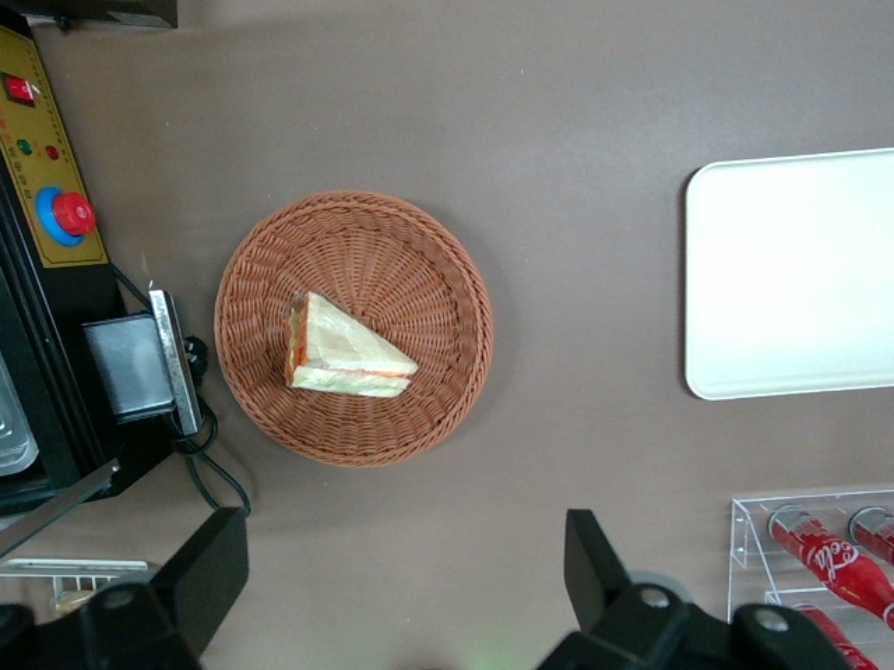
Prompt: Ignore everything else; how wide is the basket?
Response: Roughly 29.3 cm.

Prompt: How far does the tray lie from the point of view of this shot?
Response: Around 60.4 cm.

